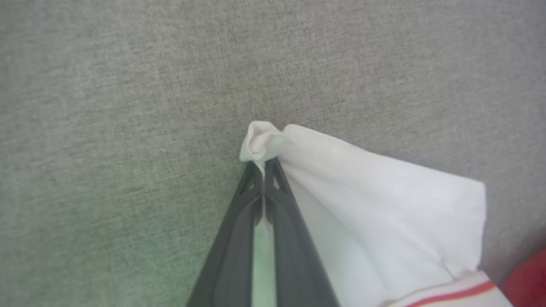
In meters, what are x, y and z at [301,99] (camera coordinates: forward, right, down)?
(0.091, 0.013, -0.020)

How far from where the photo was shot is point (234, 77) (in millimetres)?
87

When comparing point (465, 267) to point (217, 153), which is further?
point (465, 267)

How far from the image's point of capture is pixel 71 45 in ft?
0.26

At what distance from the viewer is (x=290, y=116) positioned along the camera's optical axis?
9.1cm

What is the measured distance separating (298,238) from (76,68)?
0.342 feet

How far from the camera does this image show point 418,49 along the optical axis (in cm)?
9.7

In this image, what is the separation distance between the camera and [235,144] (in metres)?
0.09

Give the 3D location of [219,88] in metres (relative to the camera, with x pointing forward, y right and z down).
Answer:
(0.086, -0.021, -0.024)

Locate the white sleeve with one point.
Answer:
(384,205)

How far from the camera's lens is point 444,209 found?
0.345 ft

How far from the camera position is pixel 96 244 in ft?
0.28

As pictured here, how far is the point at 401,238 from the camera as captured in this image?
103 mm

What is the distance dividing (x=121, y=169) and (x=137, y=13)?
0.06 m

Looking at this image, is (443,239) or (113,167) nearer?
(113,167)

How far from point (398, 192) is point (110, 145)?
5.13 inches

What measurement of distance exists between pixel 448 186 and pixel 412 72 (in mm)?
62
